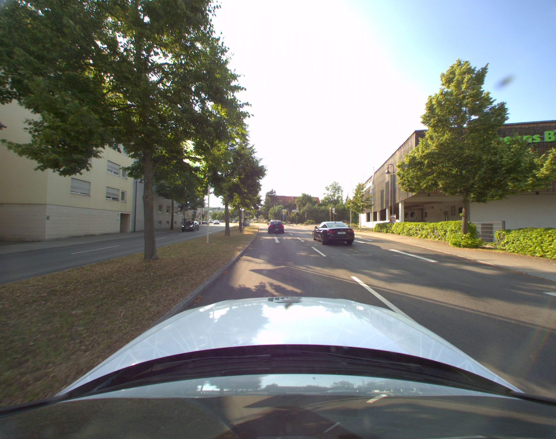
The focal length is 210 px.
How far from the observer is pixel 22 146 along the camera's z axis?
11.8 feet

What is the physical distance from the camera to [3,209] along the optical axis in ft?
47.7

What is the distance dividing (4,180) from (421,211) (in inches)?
1663

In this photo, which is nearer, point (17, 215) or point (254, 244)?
point (254, 244)

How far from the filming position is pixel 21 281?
4.99 meters

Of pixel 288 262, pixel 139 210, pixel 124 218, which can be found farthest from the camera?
pixel 139 210

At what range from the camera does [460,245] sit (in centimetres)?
1035

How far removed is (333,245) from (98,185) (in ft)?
72.8

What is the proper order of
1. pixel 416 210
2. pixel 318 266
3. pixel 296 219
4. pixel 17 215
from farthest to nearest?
pixel 296 219 → pixel 416 210 → pixel 17 215 → pixel 318 266

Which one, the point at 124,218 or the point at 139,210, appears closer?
the point at 124,218

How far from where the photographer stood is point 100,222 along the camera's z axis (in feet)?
65.7

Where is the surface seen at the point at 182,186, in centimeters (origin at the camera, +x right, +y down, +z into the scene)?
(-368, -117, 770)

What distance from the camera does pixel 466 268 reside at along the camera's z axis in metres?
6.32

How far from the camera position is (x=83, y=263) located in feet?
25.2

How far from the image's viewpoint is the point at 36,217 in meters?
14.8

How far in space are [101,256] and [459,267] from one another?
13.7 meters

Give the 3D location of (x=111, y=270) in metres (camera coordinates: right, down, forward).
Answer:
(-4.58, 1.39, 5.60)

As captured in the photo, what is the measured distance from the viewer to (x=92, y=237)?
18.8 m

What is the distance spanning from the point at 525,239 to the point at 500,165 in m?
2.95

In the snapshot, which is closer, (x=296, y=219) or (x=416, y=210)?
(x=416, y=210)

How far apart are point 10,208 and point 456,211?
3882 cm

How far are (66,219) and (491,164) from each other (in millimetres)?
27021

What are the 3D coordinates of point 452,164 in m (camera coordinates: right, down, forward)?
(7.74, -2.40, 9.44)
